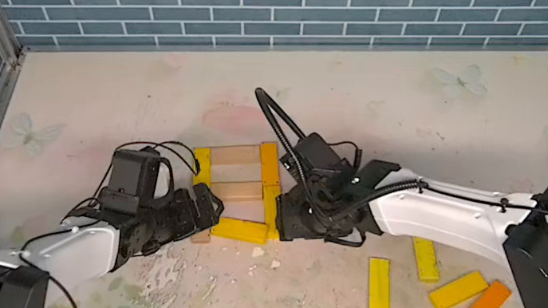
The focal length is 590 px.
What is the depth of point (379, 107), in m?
1.148
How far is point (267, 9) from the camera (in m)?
1.198
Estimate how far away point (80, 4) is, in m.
1.182
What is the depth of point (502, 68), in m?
1.227
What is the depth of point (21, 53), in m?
1.253
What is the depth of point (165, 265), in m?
0.931
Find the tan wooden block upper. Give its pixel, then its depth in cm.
(225, 161), 106.0 cm
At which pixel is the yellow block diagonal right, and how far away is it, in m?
(463, 288), 0.905 m
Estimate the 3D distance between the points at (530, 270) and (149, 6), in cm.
90.5
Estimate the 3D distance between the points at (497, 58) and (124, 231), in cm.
89.0
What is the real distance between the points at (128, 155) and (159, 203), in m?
0.112
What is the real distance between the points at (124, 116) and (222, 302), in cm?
41.5
